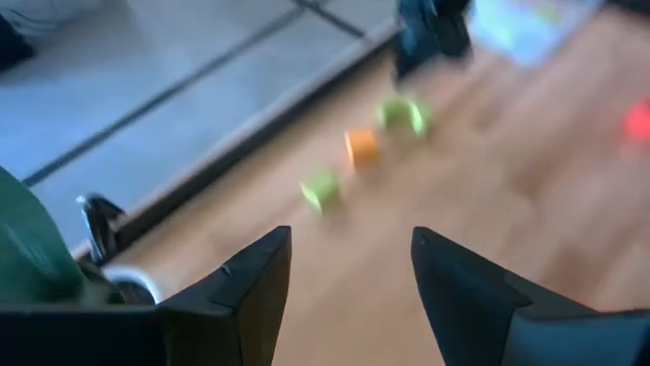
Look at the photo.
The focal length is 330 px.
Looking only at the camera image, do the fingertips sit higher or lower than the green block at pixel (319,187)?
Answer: lower
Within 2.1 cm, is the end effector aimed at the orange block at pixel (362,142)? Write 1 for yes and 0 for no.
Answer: 0
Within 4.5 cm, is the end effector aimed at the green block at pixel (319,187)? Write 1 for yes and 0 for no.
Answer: 0
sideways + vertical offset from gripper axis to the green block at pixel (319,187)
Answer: left by 19 mm and down by 66 mm
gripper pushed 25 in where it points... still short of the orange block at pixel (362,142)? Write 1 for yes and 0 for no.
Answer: 0
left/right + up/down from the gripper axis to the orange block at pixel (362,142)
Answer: right by 28 mm and down by 26 mm
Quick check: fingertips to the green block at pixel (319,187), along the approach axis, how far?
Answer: ~232 mm
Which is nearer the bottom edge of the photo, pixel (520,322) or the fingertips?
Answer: pixel (520,322)
